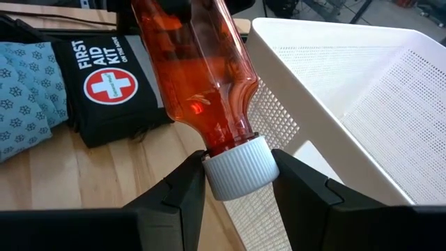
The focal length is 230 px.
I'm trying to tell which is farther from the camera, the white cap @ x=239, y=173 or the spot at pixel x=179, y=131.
Farther: the spot at pixel x=179, y=131

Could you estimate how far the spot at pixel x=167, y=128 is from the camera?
The camera is 0.361 meters from the spot at pixel x=167, y=128.

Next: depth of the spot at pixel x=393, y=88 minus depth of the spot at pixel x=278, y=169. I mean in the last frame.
It's 0.304 meters deeper.

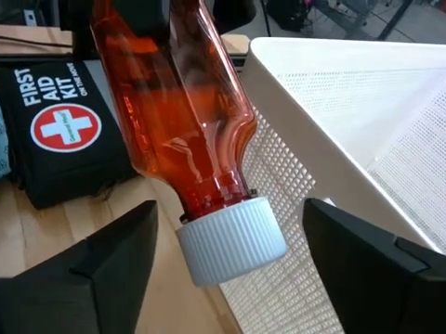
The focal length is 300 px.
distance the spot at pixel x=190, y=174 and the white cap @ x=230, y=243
Straight line: 0.023 meters.

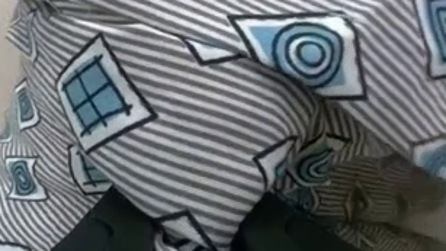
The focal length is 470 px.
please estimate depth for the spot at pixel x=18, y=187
I'd estimate 0.104 meters.

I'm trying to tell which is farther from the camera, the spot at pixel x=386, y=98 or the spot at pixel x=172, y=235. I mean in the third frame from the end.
The spot at pixel x=386, y=98 sits farther back.

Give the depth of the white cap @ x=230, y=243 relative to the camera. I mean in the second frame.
Estimated at 0.084 meters.

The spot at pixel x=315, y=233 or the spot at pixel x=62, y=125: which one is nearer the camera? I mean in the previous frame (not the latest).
The spot at pixel x=315, y=233 is closest.

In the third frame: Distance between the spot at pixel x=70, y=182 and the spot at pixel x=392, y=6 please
That's roughly 0.071 meters.

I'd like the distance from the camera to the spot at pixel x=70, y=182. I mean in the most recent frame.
0.098 meters from the camera.

